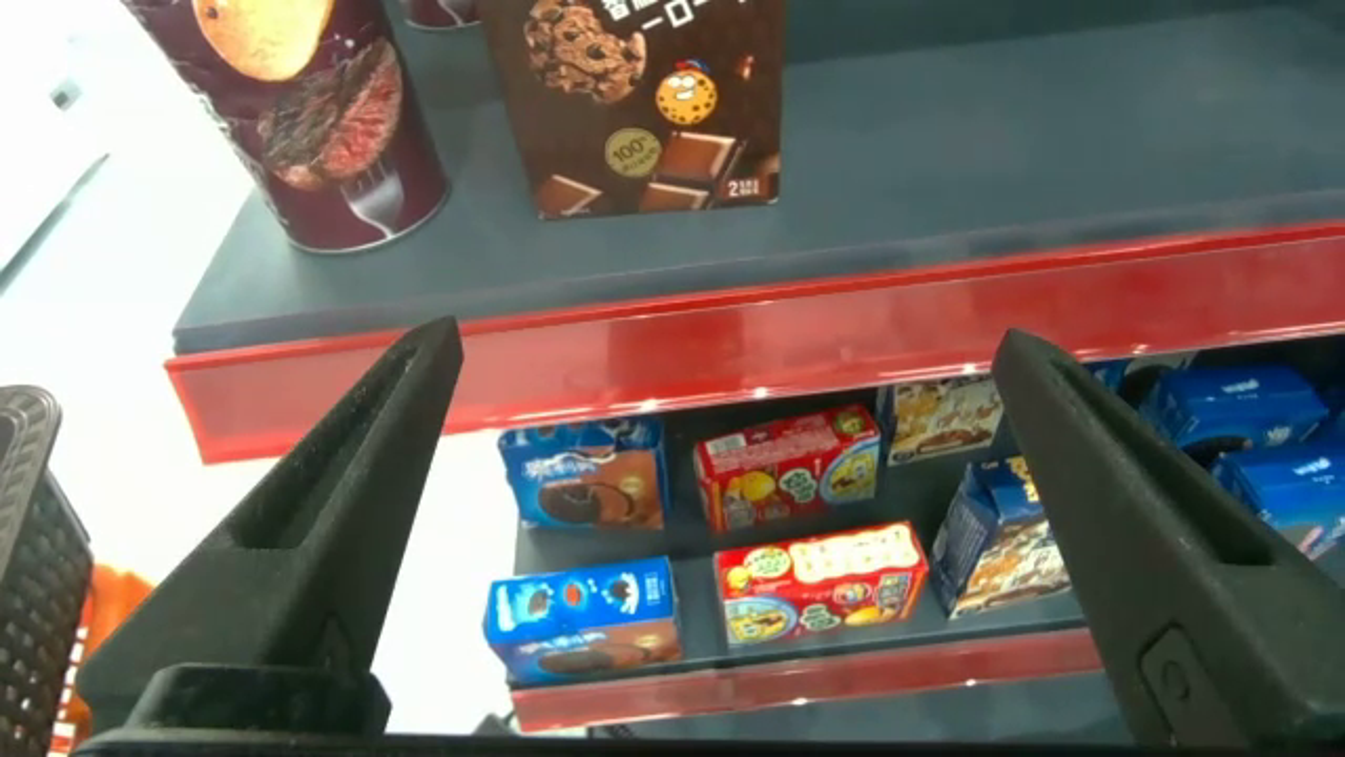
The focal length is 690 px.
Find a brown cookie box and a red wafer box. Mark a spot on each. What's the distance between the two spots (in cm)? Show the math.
Brown cookie box: pixel (633, 148), depth ≈ 22.4 cm
Red wafer box: pixel (814, 585), depth ≈ 46.2 cm
Difference in the image plane ≈ 23.7 cm
Depth difference = 46.2 - 22.4 = 23.8 cm
Distance = √(difference in the image plane² + depth difference²) = √(23.7² + 23.8²) = 33.6 cm
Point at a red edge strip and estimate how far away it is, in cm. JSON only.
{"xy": [1035, 655], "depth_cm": 52.1}
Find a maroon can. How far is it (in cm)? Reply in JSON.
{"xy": [291, 64], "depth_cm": 20.1}
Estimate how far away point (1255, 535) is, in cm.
8.0
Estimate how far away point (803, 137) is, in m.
0.270
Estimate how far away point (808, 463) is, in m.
0.525
